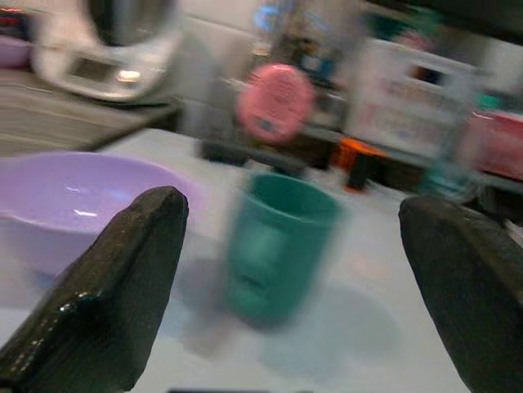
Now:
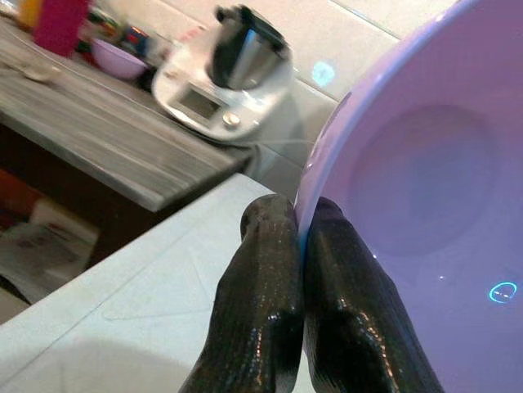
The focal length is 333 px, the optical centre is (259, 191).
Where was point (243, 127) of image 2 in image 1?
[144, 81]
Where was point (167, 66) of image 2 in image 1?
[47, 39]
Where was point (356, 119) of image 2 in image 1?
moved
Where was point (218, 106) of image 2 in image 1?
[110, 66]
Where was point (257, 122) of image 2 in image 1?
[158, 72]
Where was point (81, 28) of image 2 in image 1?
out of view
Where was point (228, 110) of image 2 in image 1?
[123, 67]
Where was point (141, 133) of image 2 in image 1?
[24, 111]
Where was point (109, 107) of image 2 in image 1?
out of view
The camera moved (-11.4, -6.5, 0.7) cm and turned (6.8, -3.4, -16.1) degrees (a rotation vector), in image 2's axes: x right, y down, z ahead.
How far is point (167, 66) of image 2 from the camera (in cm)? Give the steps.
In image 1: (47, 39)
Lens distortion: small
With the camera's turn undone = (47, 39) rotated by (-6.8, 3.4, 16.1) degrees = (124, 43)
Shift in x = 124 - 167 = -43 px
Pixels from centre = 124 - 259 = -135 px
Depth = (focal length * move right - pixels from centre * move ahead) / shift = (333 * (-11.4) - (-135) * 0.7) / (-43) = (-3796.2 - (-94.5)) / (-43) = -3701.7 / (-43) = 86.1 cm
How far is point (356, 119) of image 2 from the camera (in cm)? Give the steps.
In image 1: it moved, so can't triangulate
Estimated depth: about 7.2 cm
